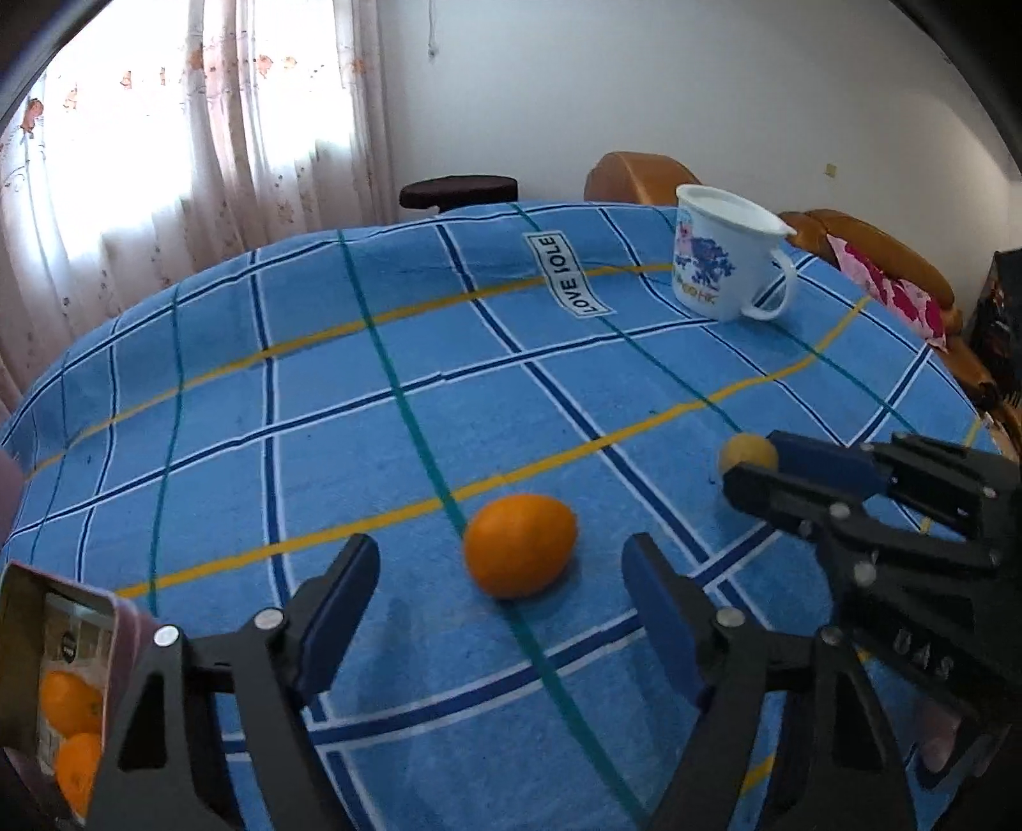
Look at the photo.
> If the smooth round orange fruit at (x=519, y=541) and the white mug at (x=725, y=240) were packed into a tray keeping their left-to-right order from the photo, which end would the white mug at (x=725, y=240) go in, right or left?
right
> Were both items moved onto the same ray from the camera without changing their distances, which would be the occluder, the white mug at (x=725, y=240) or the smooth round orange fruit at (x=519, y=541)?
the smooth round orange fruit
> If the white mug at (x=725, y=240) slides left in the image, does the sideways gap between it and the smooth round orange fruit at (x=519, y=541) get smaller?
yes
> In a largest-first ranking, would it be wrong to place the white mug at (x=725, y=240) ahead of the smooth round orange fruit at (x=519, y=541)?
no
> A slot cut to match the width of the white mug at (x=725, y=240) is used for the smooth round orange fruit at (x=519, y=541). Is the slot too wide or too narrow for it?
too wide
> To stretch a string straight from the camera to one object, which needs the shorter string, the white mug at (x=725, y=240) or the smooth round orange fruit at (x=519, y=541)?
the smooth round orange fruit
